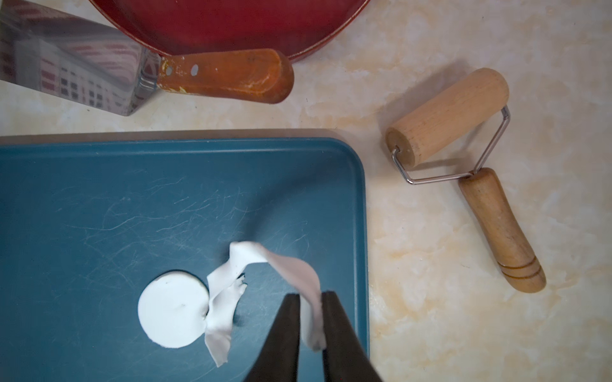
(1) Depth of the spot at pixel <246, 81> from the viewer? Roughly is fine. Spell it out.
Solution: Twelve centimetres.
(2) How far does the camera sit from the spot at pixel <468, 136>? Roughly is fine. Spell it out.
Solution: Twenty-one centimetres.
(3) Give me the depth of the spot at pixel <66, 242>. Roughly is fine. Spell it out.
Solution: Twenty centimetres.
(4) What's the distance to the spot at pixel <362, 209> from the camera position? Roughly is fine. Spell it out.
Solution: Twenty centimetres.
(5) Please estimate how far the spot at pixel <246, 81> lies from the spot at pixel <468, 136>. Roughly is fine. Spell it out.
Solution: Twenty-one centimetres.
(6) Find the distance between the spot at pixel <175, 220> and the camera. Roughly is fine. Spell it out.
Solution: Twenty centimetres.
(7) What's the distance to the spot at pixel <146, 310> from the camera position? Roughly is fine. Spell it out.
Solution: Nineteen centimetres.
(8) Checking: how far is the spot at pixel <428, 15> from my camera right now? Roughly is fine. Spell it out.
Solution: Twenty-one centimetres.
